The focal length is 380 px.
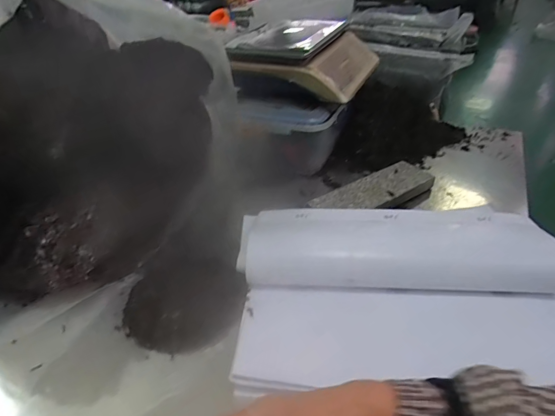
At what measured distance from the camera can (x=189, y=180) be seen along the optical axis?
81.8cm

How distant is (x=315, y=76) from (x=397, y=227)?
0.378 meters

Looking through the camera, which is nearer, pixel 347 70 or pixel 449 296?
pixel 449 296

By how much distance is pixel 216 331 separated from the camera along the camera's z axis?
58.7cm

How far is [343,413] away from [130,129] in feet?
2.121

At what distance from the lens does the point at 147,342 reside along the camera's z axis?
57.5 cm

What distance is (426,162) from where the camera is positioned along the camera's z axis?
3.234ft

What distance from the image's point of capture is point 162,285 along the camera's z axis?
0.655 meters

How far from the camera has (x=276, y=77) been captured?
89.8 cm

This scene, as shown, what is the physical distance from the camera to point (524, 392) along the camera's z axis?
0.311 m

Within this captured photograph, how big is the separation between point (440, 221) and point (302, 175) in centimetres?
32.6

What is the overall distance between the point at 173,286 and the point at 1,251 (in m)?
0.266

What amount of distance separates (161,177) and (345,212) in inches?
14.95

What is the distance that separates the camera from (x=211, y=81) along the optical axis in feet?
2.633

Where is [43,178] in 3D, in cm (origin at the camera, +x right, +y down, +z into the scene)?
(-38.0, -4.8, 62.3)

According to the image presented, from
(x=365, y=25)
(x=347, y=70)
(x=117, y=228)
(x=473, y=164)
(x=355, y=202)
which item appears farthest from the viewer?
(x=365, y=25)

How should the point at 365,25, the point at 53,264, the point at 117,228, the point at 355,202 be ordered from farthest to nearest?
the point at 365,25
the point at 355,202
the point at 117,228
the point at 53,264

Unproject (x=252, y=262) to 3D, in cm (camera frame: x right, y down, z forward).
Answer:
(-4.4, 9.4, 66.3)

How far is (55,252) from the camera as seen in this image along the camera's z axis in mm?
587

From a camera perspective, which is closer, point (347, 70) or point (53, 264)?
point (53, 264)

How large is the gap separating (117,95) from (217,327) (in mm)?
476

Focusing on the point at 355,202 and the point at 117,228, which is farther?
the point at 355,202

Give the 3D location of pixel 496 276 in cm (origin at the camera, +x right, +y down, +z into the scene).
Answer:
(37.4, 11.8, 65.9)
